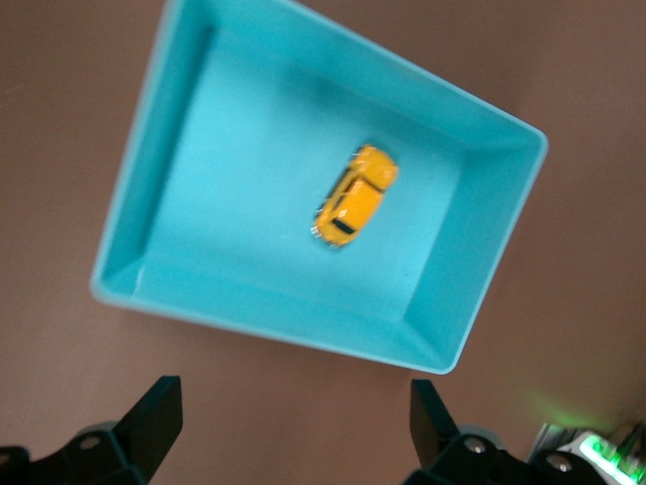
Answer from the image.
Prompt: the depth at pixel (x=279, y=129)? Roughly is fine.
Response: around 15 in

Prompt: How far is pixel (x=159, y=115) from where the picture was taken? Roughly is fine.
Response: around 12 in

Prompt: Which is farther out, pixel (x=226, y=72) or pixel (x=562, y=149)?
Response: pixel (x=562, y=149)

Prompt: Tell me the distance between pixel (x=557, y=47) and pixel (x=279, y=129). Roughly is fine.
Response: around 13 in

